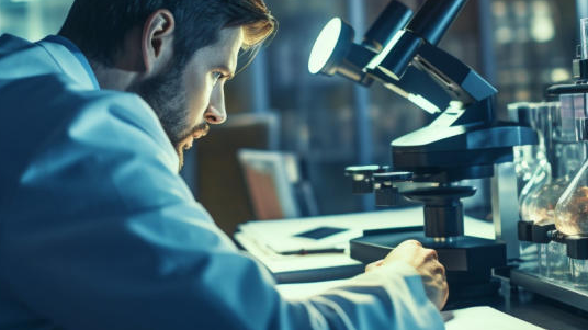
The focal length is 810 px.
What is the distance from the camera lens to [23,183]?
831mm

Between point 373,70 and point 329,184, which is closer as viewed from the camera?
point 373,70

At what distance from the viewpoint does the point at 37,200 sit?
0.82 m

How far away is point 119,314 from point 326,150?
462cm

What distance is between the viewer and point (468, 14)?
5.35 metres

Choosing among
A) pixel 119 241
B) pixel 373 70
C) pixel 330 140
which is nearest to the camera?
pixel 119 241

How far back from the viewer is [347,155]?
17.7ft

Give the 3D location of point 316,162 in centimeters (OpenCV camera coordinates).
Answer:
(15, -2, 541)

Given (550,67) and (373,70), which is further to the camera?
(550,67)

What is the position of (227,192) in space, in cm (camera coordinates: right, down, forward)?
(-27, 11, 332)

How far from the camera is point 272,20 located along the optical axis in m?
1.39

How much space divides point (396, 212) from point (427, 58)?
2.82ft

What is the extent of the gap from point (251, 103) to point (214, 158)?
1.97 m

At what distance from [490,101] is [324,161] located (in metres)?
4.16

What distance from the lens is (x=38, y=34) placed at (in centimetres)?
523

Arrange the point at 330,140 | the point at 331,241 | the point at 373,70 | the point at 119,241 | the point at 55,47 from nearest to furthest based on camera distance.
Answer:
the point at 119,241 < the point at 55,47 < the point at 373,70 < the point at 331,241 < the point at 330,140

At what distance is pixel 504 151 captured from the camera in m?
1.24

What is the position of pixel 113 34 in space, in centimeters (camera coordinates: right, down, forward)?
(-27, -19, 121)

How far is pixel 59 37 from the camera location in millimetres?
1203

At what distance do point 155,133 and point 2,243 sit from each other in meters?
0.20

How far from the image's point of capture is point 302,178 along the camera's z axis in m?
2.61

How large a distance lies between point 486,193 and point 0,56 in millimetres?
1505

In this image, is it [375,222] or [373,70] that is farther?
[375,222]
